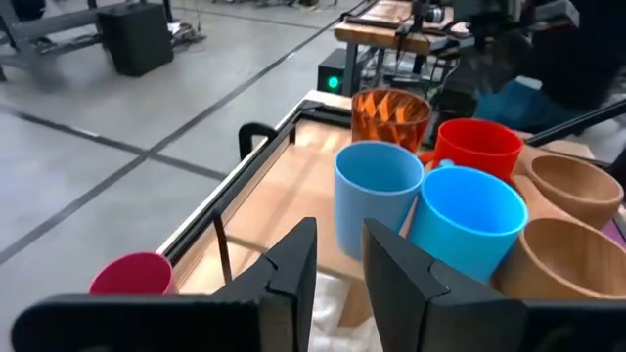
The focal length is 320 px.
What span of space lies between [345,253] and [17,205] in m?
2.24

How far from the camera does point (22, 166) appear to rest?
203.7cm

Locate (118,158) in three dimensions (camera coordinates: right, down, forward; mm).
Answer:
(-1342, -138, 2151)

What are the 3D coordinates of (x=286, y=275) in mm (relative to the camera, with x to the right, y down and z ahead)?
(-6, 20, 67)

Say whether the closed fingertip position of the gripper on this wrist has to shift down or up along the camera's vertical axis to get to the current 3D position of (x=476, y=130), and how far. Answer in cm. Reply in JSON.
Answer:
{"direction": "up", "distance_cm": 7.6}

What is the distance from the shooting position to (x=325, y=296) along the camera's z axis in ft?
1.31

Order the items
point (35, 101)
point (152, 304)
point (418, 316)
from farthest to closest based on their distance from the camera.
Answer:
point (35, 101), point (418, 316), point (152, 304)

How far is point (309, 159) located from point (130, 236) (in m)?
1.53

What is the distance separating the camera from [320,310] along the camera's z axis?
1.279 feet

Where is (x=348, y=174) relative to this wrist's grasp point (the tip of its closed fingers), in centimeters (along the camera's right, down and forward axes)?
(2.3, -2.3, 20.2)

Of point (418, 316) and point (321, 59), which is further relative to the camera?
point (321, 59)

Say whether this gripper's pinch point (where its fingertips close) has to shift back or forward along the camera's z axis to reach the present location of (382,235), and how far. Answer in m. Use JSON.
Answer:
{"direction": "back", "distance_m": 0.020}

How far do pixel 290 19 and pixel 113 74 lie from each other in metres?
3.21

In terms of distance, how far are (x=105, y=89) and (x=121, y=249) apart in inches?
85.21

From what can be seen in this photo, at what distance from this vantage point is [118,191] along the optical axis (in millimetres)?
1896

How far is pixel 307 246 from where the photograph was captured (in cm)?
8.1

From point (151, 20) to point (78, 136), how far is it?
5.218 ft

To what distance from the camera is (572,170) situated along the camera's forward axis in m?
0.37

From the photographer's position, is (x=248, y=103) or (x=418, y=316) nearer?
(x=418, y=316)

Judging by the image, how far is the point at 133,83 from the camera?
3.14 meters

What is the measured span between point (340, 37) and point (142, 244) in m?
1.55

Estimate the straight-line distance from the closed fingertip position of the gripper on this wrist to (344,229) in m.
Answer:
0.20

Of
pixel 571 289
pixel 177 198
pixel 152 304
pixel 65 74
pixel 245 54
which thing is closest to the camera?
pixel 152 304

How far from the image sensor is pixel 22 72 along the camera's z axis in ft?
10.43

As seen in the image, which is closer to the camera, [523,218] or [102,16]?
[523,218]

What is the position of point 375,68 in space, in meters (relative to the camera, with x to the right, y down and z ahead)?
(0.542, -0.993, 2.848)

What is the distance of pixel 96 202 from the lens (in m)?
1.80
